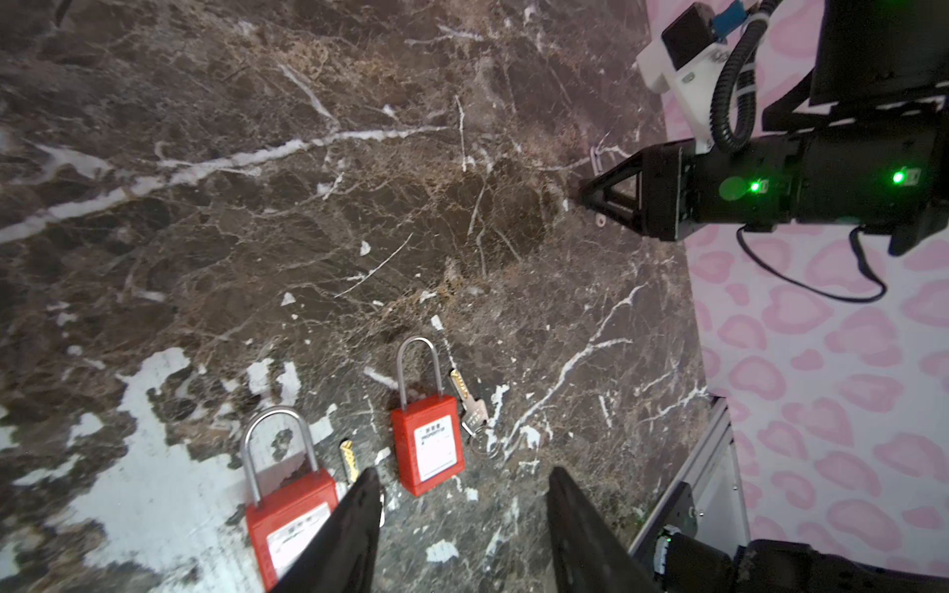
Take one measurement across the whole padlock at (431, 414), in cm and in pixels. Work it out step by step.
Physical size ≈ 4.2 cm
Edge pixels: (391, 419), (457, 411)
Size in the image = √((457 - 391)² + (419 - 411)²) = 66 px
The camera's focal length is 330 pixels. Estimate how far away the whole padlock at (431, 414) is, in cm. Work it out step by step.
Depth = focal length · physical size / size in the image = 330 · 4.2 / 66 = 21.0 cm
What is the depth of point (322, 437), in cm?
18.6
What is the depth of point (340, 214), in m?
0.199
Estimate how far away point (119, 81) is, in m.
0.145
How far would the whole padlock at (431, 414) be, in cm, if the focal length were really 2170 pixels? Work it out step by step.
Depth = focal length · physical size / size in the image = 2170 · 4.2 / 66 = 138.1 cm
